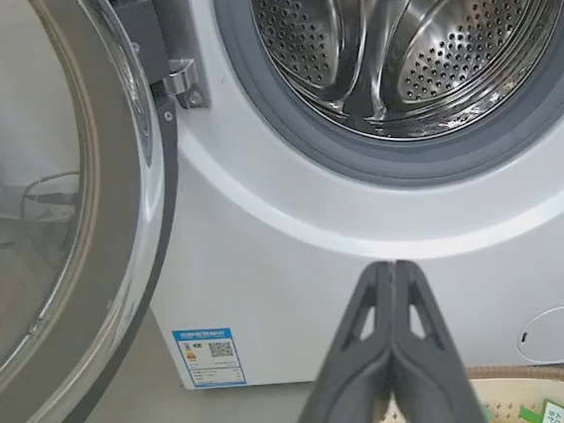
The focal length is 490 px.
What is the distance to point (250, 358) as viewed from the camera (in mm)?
620

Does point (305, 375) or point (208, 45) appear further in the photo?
point (305, 375)

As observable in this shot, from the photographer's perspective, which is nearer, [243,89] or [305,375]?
[243,89]

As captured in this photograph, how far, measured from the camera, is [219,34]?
435 mm

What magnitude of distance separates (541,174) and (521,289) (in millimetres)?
144

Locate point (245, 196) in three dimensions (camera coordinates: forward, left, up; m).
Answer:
(0.505, 0.035, 0.014)

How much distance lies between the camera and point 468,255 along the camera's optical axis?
498 mm

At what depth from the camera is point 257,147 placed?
0.484 meters

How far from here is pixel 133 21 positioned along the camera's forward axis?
0.374m

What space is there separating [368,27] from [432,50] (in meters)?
0.105

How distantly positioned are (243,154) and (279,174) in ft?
0.125

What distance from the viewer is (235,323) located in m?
0.587

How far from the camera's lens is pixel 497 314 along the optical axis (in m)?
0.540

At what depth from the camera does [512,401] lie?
0.460 meters

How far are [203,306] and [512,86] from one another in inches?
16.22

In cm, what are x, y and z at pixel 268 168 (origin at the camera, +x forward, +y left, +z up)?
(49.4, 1.3, 4.1)

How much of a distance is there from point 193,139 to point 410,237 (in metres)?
0.236

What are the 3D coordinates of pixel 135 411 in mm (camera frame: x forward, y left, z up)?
(692, 194, -269)

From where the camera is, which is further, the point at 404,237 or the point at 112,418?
the point at 112,418

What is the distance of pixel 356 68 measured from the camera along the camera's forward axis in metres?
0.794

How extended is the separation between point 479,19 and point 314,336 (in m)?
0.534
